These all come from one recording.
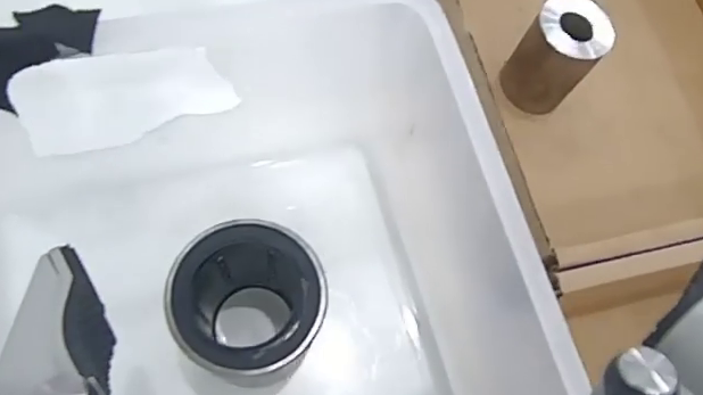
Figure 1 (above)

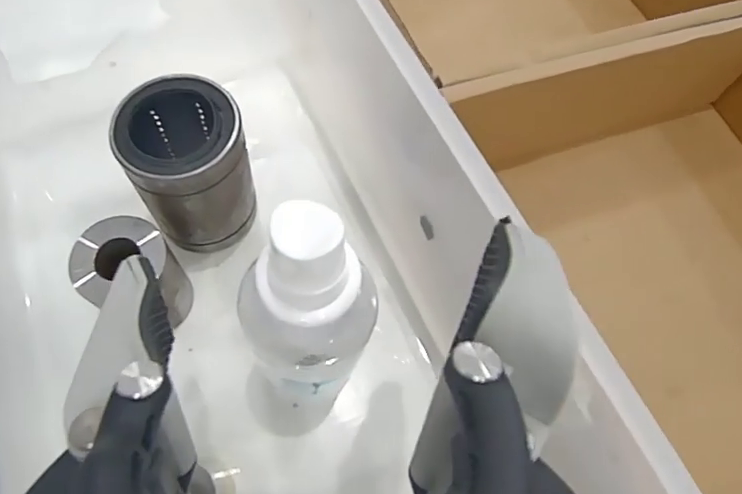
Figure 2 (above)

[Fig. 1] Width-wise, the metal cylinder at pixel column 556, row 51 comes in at 3.6 centimeters.
